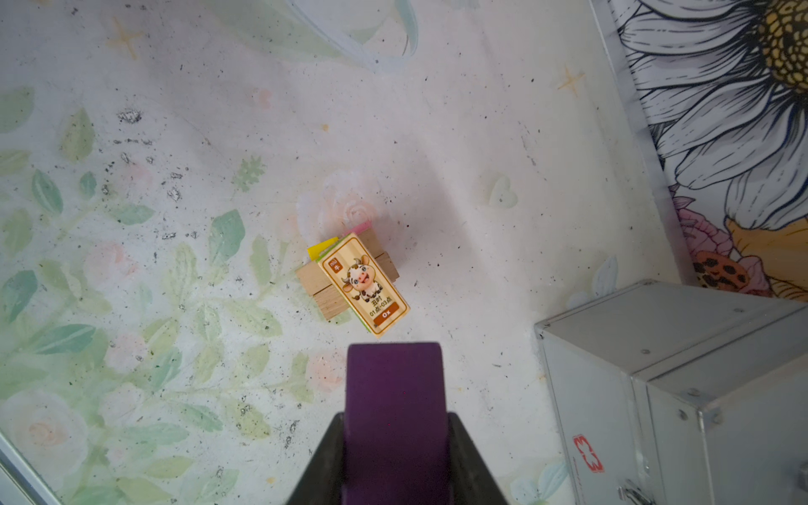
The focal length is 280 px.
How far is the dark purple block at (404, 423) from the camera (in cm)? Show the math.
Real size ≈ 2.9 cm
Endpoints: (344, 423), (447, 423)
Size in pixels = 447 - 344 = 103 px
Distance = focal length * real size / size in pixels = 280 * 2.9 / 103 = 7.9 cm
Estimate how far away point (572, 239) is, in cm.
32.7
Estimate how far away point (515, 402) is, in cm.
33.8
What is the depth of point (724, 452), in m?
0.18
